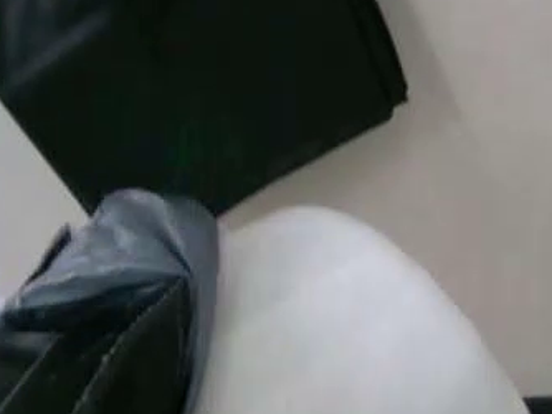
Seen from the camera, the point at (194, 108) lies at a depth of 323 millimeters.
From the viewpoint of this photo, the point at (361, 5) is 283 millimeters away.
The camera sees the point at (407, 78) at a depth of 331 millimeters.
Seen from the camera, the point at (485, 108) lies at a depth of 322 millimeters.
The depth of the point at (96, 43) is 309 millimeters.
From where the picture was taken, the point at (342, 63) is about 293 millimeters away.
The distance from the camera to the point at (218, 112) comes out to 322 millimeters.
